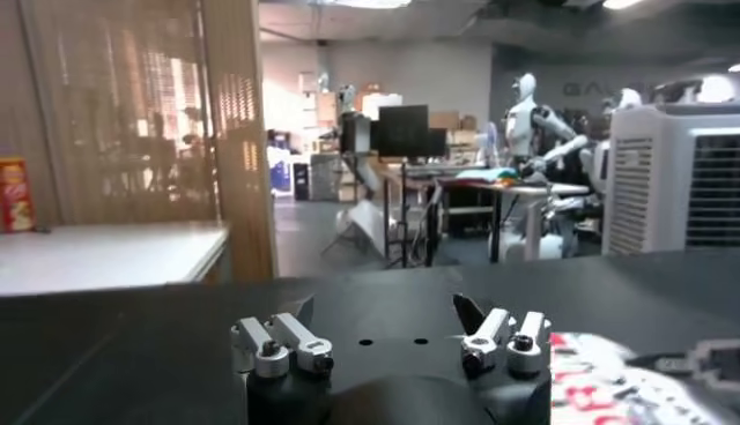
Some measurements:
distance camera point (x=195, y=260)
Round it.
That's 81cm.

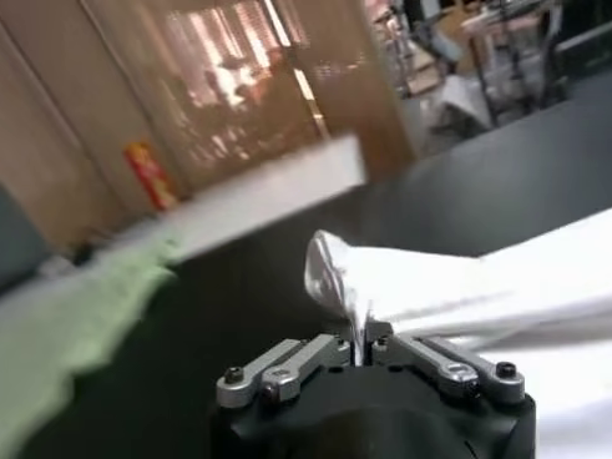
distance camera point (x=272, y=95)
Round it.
That's 126cm.

